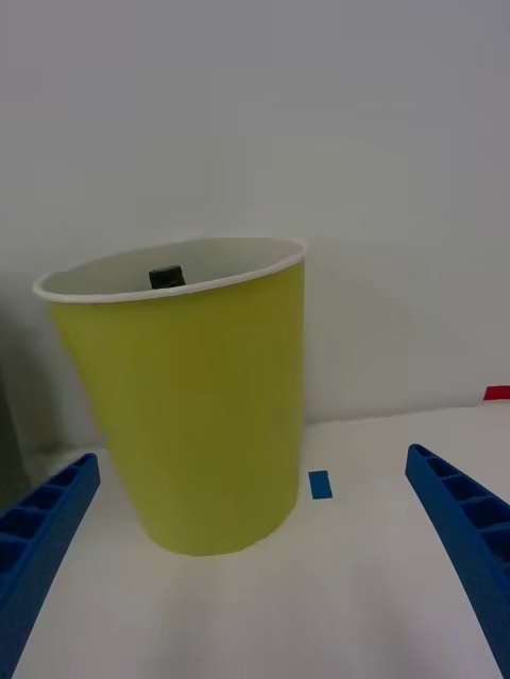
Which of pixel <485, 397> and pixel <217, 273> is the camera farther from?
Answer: Pixel <485, 397>.
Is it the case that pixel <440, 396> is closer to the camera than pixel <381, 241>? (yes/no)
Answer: No.
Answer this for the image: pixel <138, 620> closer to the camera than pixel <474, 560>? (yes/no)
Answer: No.
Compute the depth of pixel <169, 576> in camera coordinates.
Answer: 325 mm.
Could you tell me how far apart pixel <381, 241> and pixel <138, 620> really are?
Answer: 388 mm.
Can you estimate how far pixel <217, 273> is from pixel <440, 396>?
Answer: 305 mm.
